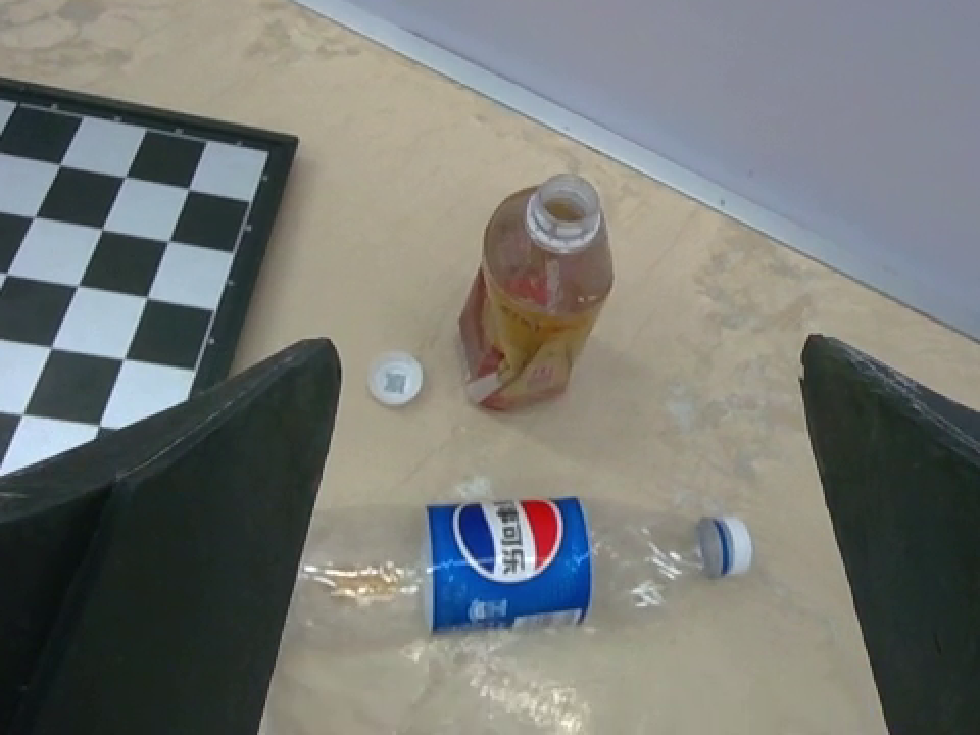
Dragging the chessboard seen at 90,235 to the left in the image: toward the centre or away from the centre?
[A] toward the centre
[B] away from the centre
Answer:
B
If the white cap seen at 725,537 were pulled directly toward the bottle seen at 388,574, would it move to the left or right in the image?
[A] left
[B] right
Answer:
A
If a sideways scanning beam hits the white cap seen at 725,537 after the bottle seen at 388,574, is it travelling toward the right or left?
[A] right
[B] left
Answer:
A
